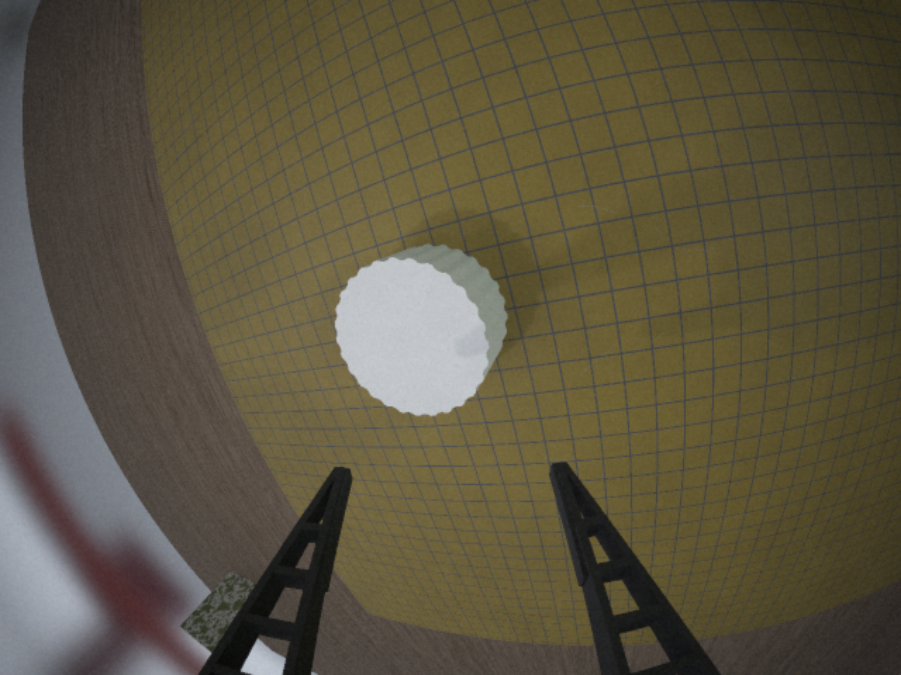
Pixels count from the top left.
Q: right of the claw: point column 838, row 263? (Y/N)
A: Y
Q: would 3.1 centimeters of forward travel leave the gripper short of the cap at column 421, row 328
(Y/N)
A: Y
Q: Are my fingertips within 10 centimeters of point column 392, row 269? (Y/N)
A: Y
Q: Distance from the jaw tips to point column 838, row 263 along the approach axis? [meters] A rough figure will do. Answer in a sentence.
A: Depth-wise, along the approach, point column 838, row 263 lies in front of the fingers by 0.02 meters.
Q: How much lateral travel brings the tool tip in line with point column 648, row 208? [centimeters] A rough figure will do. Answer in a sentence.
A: In the left-right direction, point column 648, row 208 is displaced from the claw by 7 centimeters right.
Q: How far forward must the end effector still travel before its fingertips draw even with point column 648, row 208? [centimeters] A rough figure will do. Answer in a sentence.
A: In the gripper's forward direction, the gap from the tips to point column 648, row 208 measures 5 centimeters.
